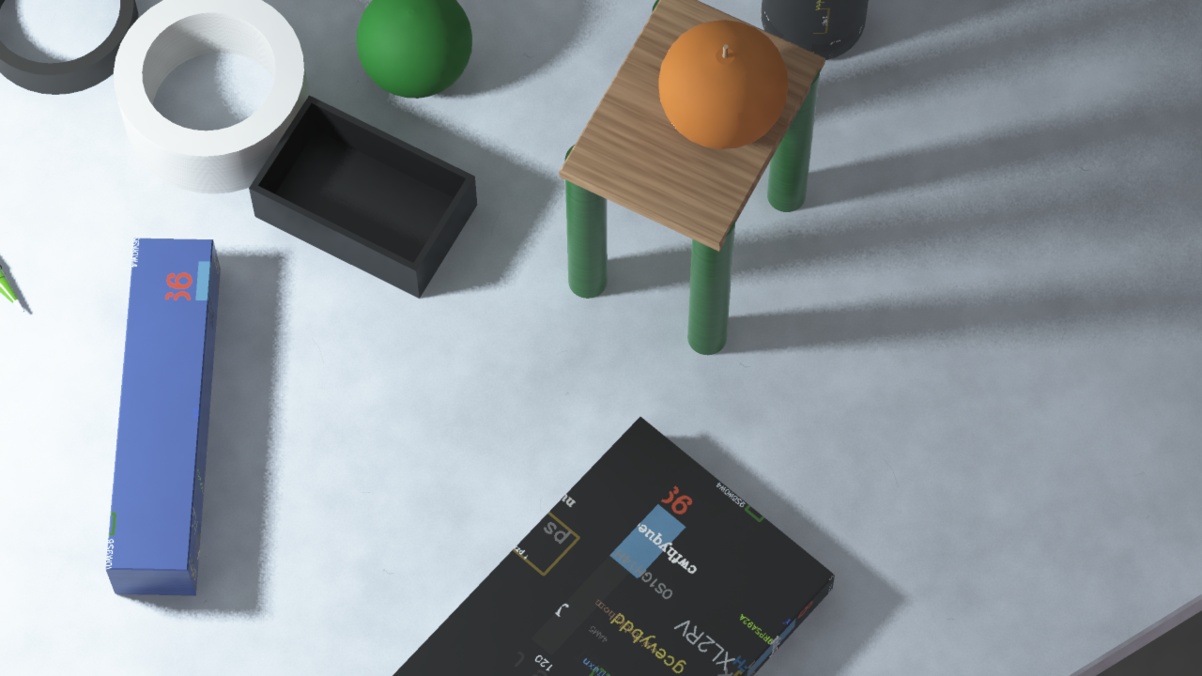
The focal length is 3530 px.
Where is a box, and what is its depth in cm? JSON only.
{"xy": [163, 418], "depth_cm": 192.6}
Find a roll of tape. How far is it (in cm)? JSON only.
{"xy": [188, 39], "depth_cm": 204.1}
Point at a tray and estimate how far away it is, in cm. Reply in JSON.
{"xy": [363, 196], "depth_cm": 202.2}
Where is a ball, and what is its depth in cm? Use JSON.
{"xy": [414, 45], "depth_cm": 199.5}
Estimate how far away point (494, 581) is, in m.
1.906
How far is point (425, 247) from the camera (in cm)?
197.1
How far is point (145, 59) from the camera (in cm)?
200.9
